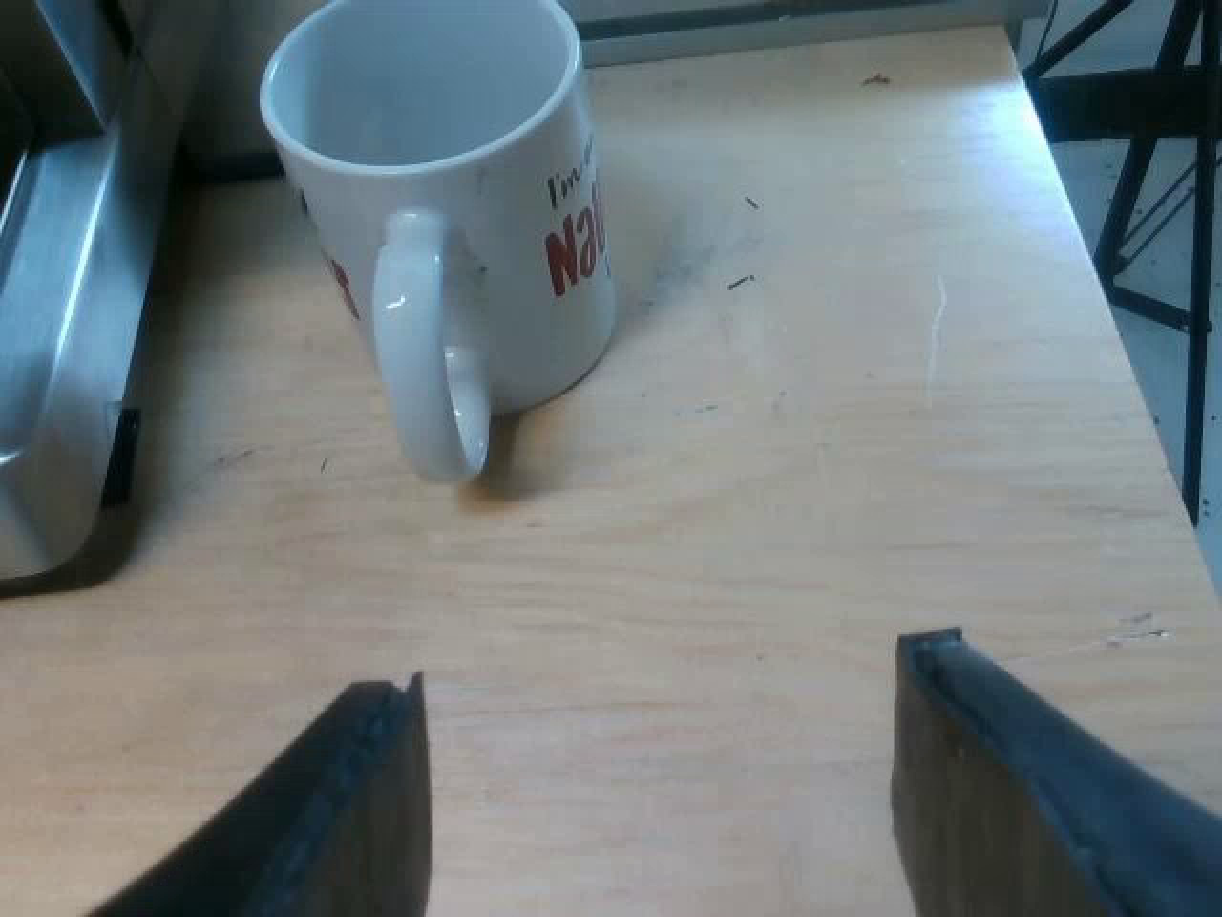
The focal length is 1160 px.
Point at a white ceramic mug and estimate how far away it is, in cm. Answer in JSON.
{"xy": [459, 172], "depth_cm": 27.2}
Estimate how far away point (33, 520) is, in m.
0.306
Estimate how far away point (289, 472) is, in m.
0.343
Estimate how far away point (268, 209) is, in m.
0.410
